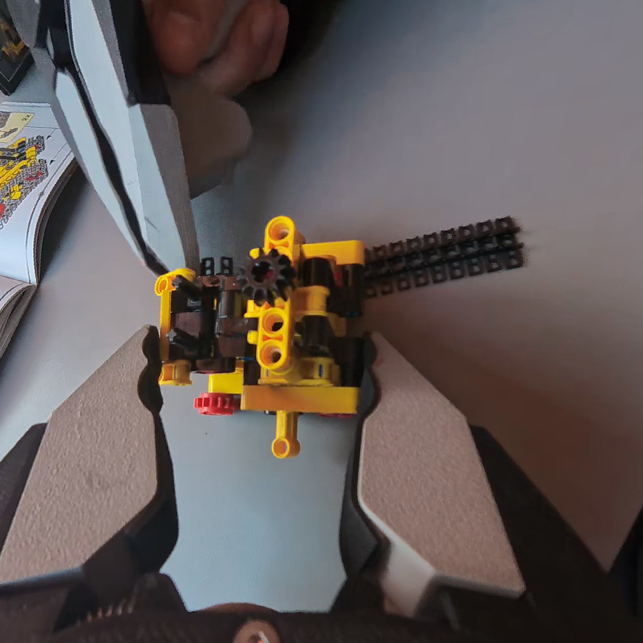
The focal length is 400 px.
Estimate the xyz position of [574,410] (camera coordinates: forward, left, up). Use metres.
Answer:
(0.145, -0.082, -0.032)

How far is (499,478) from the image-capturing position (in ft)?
0.26

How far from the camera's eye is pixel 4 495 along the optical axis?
6.1 centimetres

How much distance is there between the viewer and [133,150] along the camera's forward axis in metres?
0.13

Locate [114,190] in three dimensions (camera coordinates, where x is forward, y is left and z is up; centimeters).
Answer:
(15.4, 8.4, 5.1)

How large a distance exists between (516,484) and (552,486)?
7.3 centimetres

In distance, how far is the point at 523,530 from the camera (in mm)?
70

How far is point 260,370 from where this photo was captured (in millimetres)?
125

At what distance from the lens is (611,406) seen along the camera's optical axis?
0.474 ft

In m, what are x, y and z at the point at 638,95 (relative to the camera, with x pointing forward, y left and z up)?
(0.184, -0.115, 0.082)

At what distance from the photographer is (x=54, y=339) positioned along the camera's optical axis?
0.621 feet

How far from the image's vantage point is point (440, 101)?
0.20 m

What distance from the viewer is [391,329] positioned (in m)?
0.17
